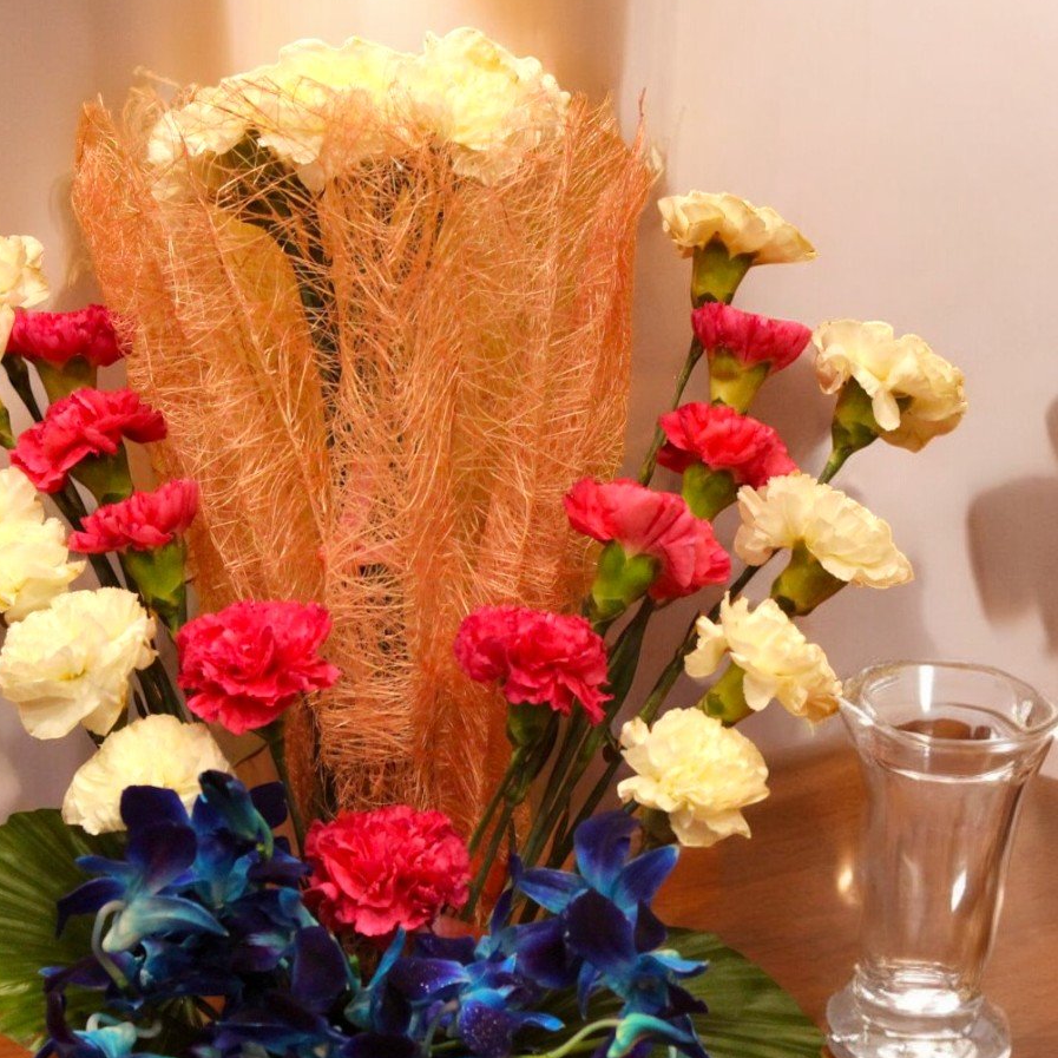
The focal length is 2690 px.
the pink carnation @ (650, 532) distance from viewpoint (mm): 986
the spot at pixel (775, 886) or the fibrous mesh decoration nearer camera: fibrous mesh decoration
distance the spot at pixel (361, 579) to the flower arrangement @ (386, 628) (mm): 22
